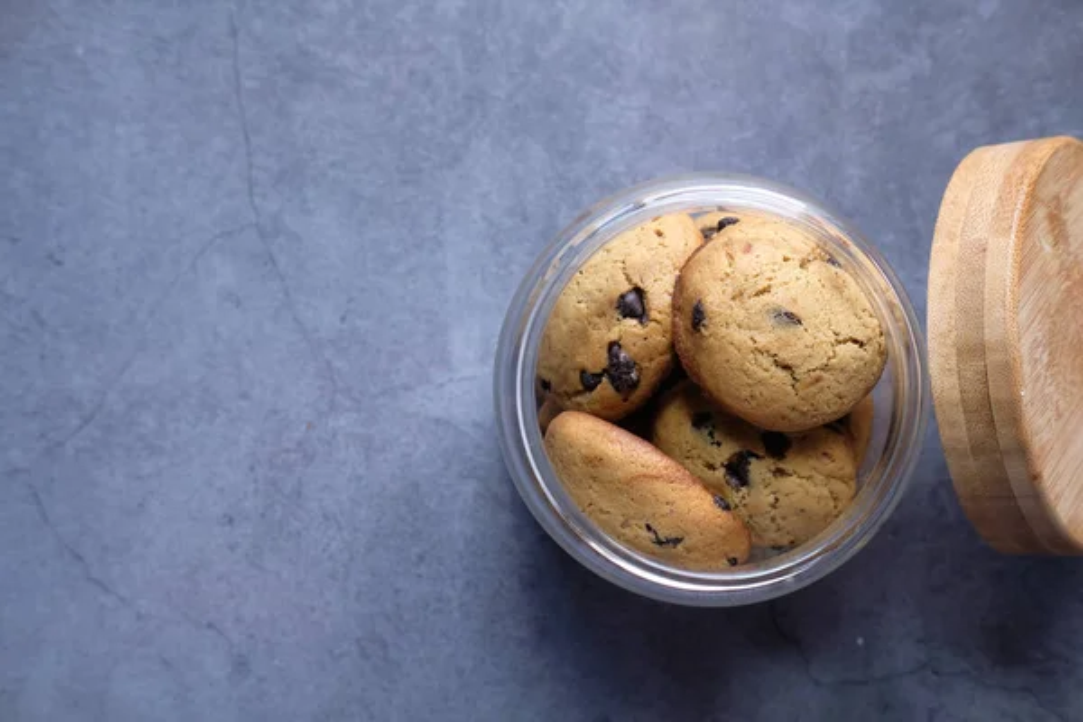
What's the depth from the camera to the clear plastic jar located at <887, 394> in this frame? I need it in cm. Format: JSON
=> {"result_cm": 40.6}
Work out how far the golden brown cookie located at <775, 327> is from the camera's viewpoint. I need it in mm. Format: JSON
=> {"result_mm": 375}
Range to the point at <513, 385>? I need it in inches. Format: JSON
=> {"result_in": 16.0}
